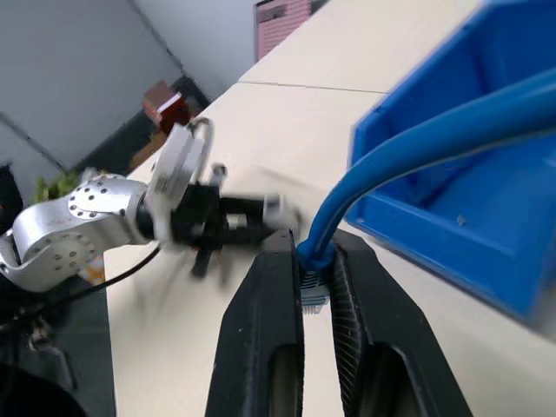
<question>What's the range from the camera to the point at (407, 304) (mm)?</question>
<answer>The point at (407, 304) sits about 66 mm away.</answer>
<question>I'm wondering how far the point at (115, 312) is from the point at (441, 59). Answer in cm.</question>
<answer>They're about 38.9 cm apart.</answer>
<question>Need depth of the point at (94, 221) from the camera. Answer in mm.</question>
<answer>Estimated at 289 mm.</answer>
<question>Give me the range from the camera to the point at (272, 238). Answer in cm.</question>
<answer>Close to 8.8 cm.</answer>
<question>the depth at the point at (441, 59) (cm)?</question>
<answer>Roughly 22.3 cm.</answer>
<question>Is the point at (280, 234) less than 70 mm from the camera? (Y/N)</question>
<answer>N.</answer>
